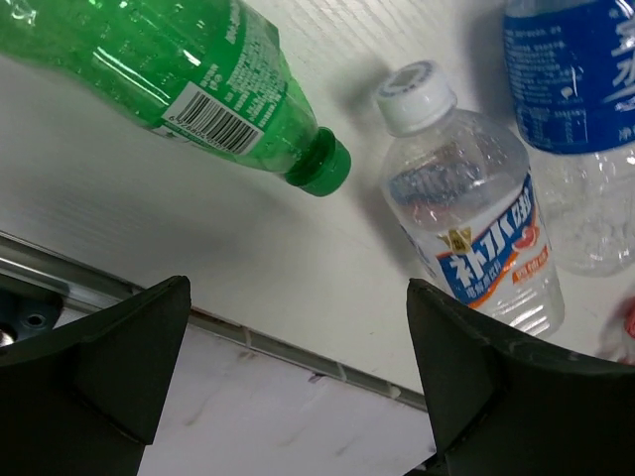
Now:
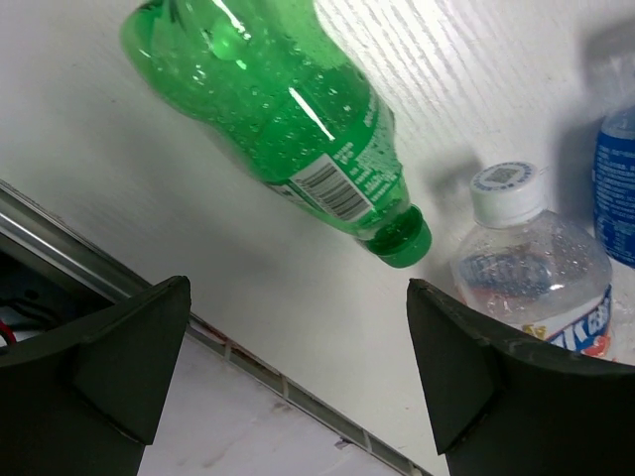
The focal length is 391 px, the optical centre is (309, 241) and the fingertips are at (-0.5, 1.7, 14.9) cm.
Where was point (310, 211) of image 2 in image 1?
[207, 152]
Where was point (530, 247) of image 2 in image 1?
[444, 149]
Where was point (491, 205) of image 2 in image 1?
[398, 111]
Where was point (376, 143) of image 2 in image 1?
[248, 61]
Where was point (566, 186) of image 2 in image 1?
[483, 83]
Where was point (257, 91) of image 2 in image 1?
[86, 19]
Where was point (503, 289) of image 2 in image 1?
[424, 197]
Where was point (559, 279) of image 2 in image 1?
[475, 176]
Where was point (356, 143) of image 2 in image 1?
[222, 64]
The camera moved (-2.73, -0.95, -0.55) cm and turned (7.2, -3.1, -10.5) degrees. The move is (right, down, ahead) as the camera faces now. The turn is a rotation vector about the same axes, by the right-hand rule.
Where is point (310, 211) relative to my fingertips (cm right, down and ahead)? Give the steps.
Same point in image 1: (207, 152)
Lens distortion: small
Without the rotation = (207, 152) rotated by (-7.2, 3.1, 10.5) degrees = (244, 188)
Parallax in x = 244 - 310 = -66 px
Pixels from centre = 244 - 309 = -65 px
Depth = (focal length × move right - pixels from centre × move ahead) / parallax = (391 × (-2.73) - (-65) × (-0.55)) / (-66) = (-1067.43 - 35.75) / (-66) = -1103.18 / (-66) = 16.7 cm
Right of the camera = (x - centre x) × depth / focal length = (310 - 309) × 16.7 / 391 = 0.0 cm
Down from the camera = (y - centre y) × depth / focal length = (211 - 241) × 16.7 / 391 = -1.3 cm
Offset = (right, down, depth) - fingertips = (0.0, -1.3, 16.7) - (-0.5, 1.7, 14.9) = (0.5, -3.0, 1.8) cm
Would the fingertips close on that exact spot? no
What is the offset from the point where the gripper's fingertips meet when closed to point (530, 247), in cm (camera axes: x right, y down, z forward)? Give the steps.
Same point in image 1: (444, 149)
Lens distortion: small
Without the rotation = (444, 149) rotated by (-7.2, 3.1, 10.5) degrees = (476, 226)
Parallax in x = 476 - 530 = -54 px
Pixels from centre = 476 - 309 = 167 px
Depth = (focal length × move right - pixels from centre × move ahead) / parallax = (391 × (-2.73) - 167 × (-0.55)) / (-54) = (-1067.43 - (-91.85)) / (-54) = -975.58 / (-54) = 18.1 cm
Right of the camera = (x - centre x) × depth / focal length = (530 - 309) × 18.1 / 391 = 10.2 cm
Down from the camera = (y - centre y) × depth / focal length = (247 - 241) × 18.1 / 391 = 0.3 cm
Offset = (right, down, depth) - fingertips = (10.2, 0.3, 18.1) - (-0.5, 1.7, 14.9) = (10.7, -1.4, 3.2) cm
Would the fingertips close on that exact spot? no
